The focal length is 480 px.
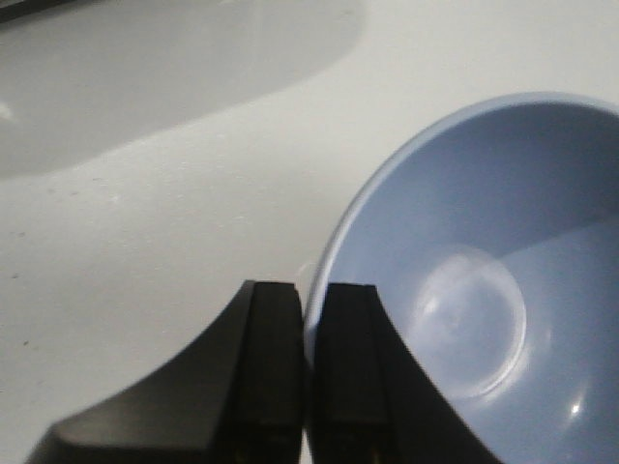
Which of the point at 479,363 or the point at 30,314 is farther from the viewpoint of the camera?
the point at 30,314

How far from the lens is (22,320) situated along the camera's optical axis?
255mm

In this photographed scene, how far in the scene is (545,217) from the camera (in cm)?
16.1

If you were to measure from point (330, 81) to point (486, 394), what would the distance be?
19.9 centimetres

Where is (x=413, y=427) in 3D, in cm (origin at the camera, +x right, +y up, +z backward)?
(1.5, -3.2, -7.1)

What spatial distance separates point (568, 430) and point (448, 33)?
0.238m

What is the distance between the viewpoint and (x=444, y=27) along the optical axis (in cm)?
30.7

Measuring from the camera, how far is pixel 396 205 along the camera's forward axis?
14.5cm

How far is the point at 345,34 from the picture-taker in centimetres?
30.1

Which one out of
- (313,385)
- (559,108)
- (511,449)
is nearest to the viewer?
(313,385)

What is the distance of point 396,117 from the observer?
29.4cm

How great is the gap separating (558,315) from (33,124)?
28.1 centimetres

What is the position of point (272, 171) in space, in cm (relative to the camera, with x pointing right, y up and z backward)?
(-2.2, 2.4, -28.0)

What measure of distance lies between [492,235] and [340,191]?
0.420ft

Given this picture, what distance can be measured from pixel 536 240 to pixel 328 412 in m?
0.119

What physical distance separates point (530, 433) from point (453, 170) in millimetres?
93

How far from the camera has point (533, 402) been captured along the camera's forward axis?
164mm

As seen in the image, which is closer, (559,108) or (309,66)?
(559,108)

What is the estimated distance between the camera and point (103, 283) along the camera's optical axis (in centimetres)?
26.2

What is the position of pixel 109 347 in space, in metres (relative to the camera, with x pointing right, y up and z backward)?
(-0.107, -0.072, -0.256)

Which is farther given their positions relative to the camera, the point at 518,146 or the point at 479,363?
the point at 479,363

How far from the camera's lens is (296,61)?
295 mm

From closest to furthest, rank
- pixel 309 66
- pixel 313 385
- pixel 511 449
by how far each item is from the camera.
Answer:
pixel 313 385, pixel 511 449, pixel 309 66
